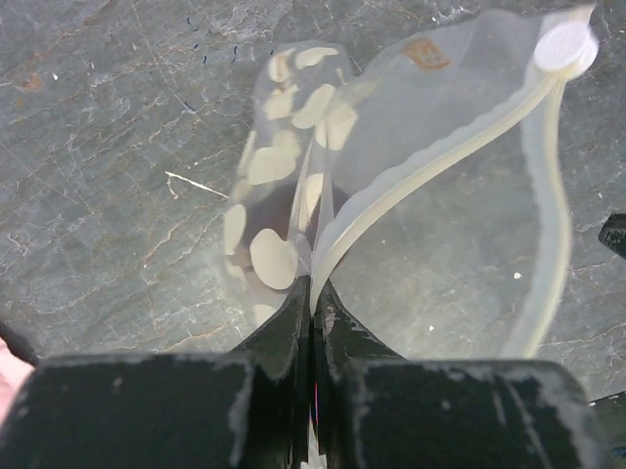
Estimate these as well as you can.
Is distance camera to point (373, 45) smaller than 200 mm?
No.
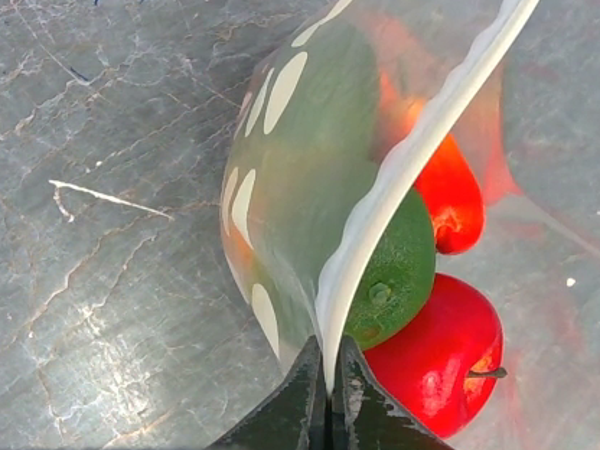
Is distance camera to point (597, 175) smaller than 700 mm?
Yes.
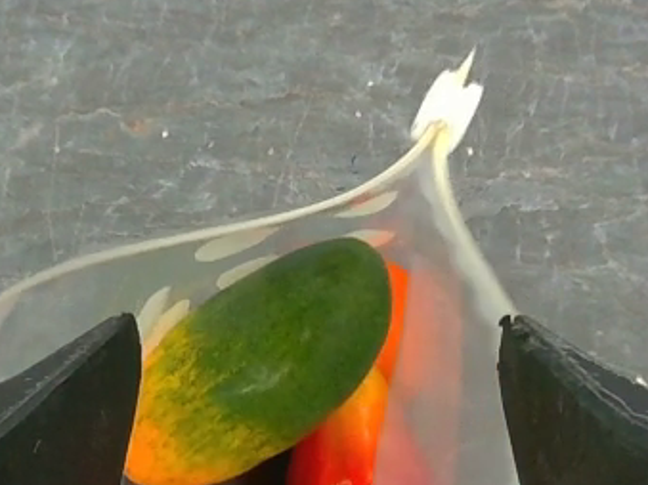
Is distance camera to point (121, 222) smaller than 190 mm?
No.
